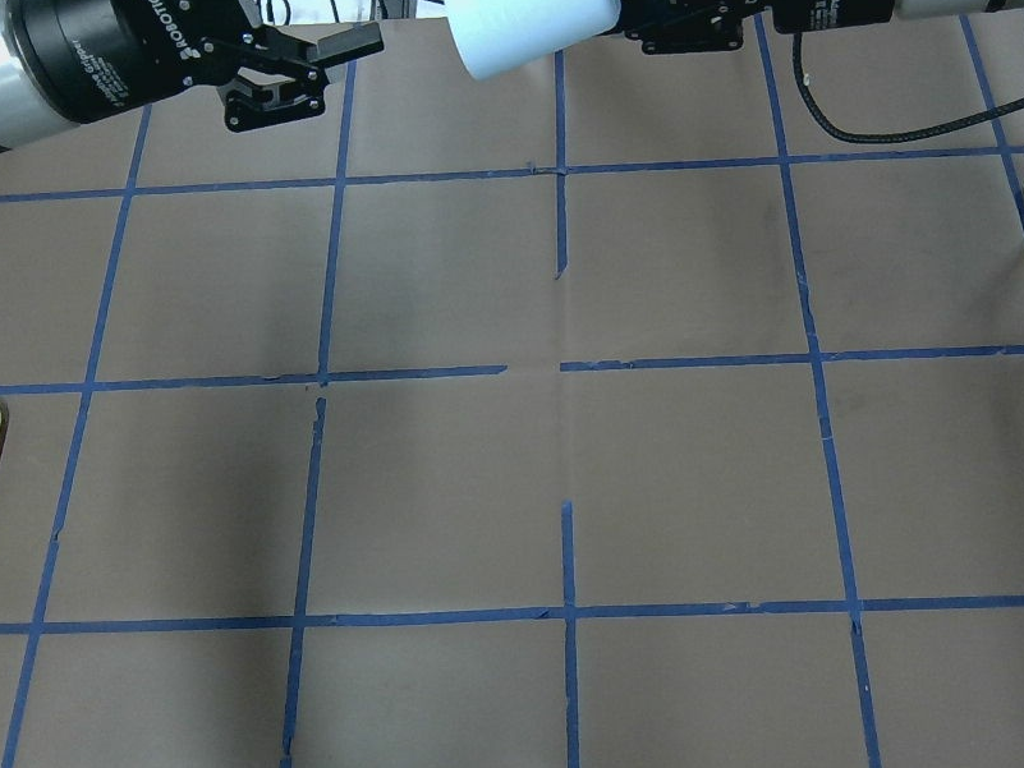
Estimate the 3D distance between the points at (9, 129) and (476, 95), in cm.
62.8
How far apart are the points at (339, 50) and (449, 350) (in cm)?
42.3
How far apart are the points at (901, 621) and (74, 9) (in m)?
0.743
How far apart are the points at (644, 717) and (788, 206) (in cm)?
53.8
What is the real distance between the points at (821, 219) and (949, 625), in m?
0.421
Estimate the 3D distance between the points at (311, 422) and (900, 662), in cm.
57.7
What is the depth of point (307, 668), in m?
0.776
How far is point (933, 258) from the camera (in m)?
0.909
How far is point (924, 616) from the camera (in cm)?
76.7
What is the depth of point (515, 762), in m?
0.738
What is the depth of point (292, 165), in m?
1.000
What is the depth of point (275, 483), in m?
0.854
